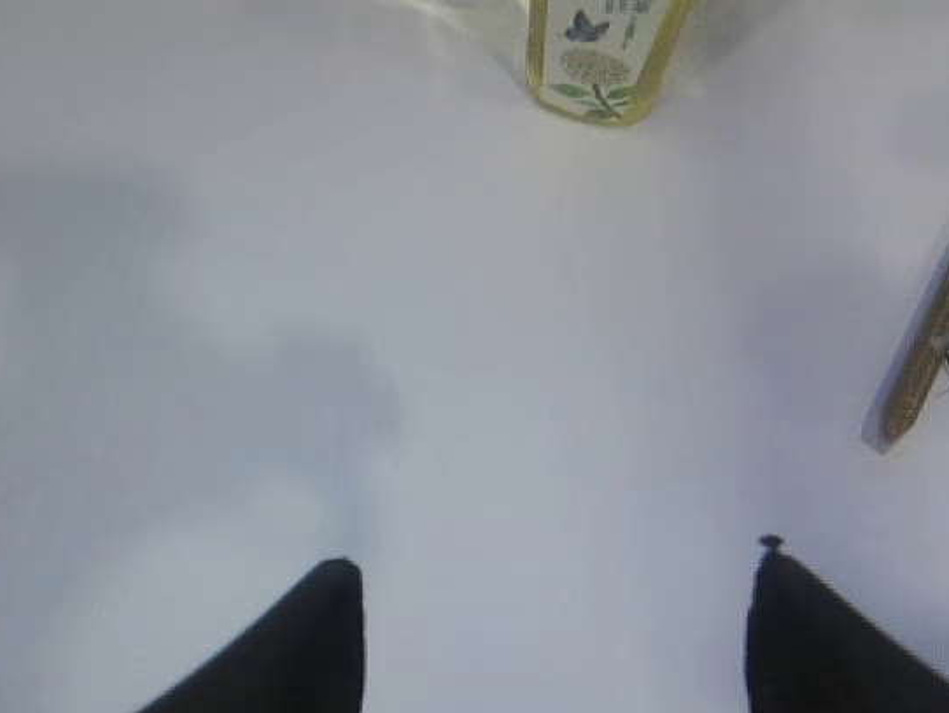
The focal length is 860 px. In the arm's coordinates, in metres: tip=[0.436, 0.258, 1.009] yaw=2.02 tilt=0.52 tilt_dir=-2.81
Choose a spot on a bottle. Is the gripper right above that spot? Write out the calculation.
Bottle: at (608, 62)
Going straight down, the gripper lands at: (504, 552)
Error right in the picture ≈ 0.035 m
Error up in the picture ≈ 0.193 m
Picture right, in the arm's axes = (cos(yaw), sin(yaw)) = (cos(2.02), sin(2.02)) = (-0.434, 0.901)
Picture up, in the arm's axes = (-sin(yaw), cos(yaw)) = (-0.901, -0.434)
Move = error right * picture right + error up * picture up = 0.035 * (-0.434, 0.901) + 0.193 * (-0.901, -0.434) = (-0.189, -0.052) m
New position = tip + move = (0.436, 0.258) + (-0.189, -0.052) = (0.247, 0.206) m
Distance to move = sqrt((-0.189)^2 + (-0.052)^2) = 0.196 m
Lined up (within 0.02 m)? 0.196 >= 0.02, so no
